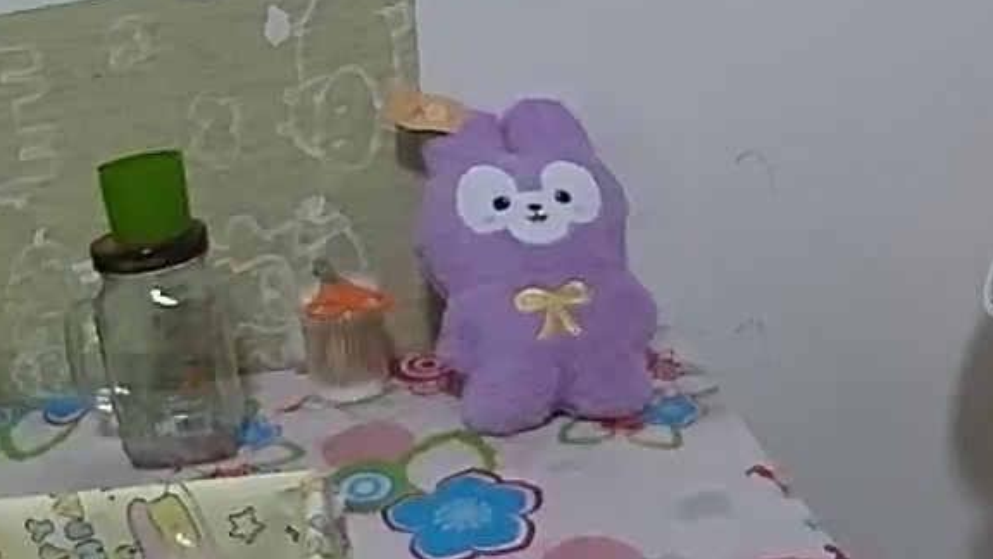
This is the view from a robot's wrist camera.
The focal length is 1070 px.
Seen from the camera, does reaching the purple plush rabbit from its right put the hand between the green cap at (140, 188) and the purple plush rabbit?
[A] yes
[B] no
B
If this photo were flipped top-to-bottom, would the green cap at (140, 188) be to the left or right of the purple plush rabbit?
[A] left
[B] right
A
